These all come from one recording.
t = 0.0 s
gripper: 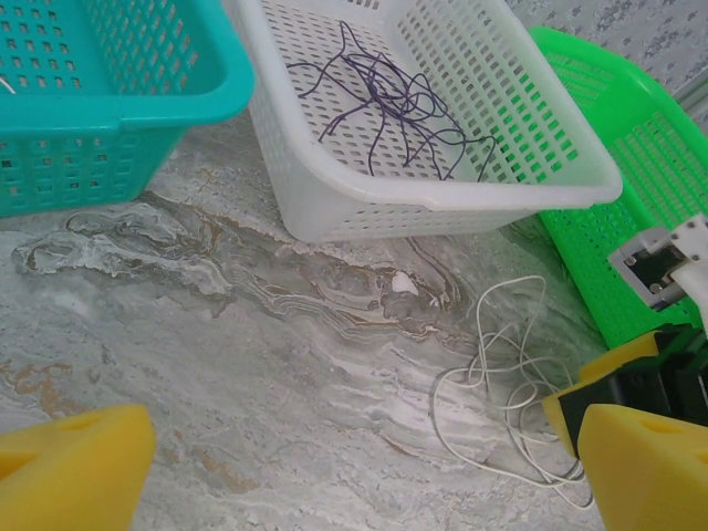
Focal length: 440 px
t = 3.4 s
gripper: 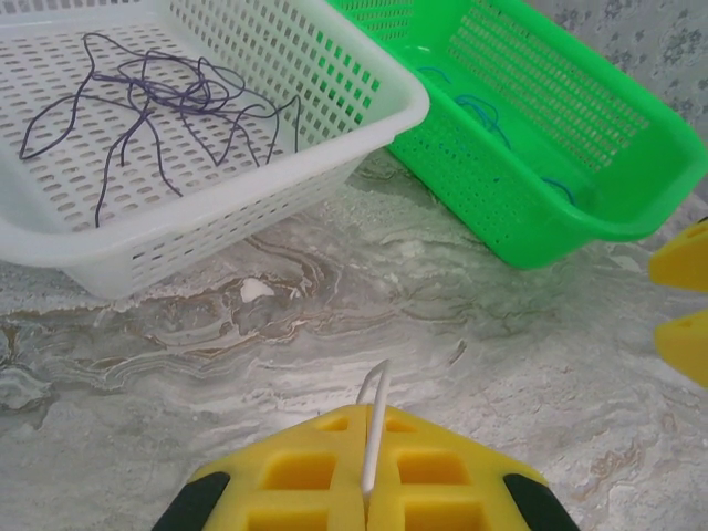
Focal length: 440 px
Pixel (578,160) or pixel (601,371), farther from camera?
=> pixel (578,160)
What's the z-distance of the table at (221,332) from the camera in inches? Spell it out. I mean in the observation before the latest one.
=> nine inches
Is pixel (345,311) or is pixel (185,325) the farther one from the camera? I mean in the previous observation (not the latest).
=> pixel (345,311)
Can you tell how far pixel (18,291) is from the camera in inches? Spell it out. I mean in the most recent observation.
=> ten inches
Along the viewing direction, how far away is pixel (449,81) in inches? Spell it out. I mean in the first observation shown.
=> seventeen inches
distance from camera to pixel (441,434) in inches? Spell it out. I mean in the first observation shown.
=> ten inches
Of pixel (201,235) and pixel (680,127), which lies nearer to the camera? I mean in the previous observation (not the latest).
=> pixel (201,235)
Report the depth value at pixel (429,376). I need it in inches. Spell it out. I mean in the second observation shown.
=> eleven inches
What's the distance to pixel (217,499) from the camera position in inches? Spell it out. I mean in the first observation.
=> eight inches
